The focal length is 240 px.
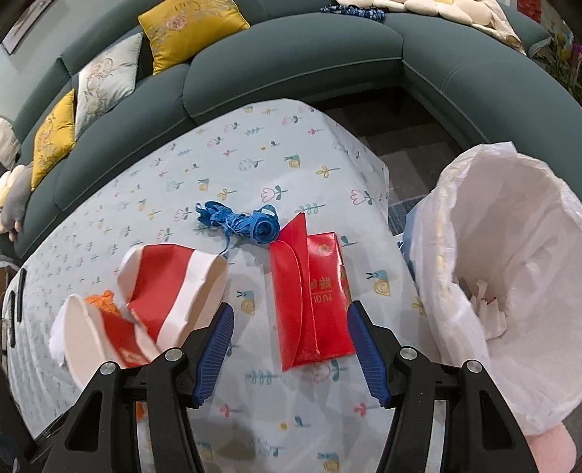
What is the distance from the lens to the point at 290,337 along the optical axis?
0.13 meters

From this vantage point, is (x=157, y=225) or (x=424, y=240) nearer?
(x=424, y=240)

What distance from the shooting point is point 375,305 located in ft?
0.49

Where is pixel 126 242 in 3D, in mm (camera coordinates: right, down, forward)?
(-197, 4, 238)

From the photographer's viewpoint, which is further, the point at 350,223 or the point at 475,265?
the point at 475,265

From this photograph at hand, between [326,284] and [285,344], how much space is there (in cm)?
4.8

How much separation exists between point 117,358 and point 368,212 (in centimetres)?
20.5

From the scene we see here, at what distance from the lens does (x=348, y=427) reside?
0.12m

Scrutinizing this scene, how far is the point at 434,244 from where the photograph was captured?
0.429 feet

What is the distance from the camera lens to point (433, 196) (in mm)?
153

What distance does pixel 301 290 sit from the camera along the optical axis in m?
0.13

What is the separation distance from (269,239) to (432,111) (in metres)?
0.73

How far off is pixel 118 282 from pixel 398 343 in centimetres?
20.1

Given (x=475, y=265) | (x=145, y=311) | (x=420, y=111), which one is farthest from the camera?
(x=420, y=111)

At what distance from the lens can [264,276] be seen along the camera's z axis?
17.9cm

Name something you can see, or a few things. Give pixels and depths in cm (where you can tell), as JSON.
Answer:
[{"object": "teal sofa", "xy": [289, 55], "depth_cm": 52.2}, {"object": "white bag", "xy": [512, 279]}, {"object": "red envelope", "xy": [312, 294]}]

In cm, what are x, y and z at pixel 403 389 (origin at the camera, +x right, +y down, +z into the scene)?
(3.7, 4.9, 6.0)

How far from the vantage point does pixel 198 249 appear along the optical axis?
0.671 feet
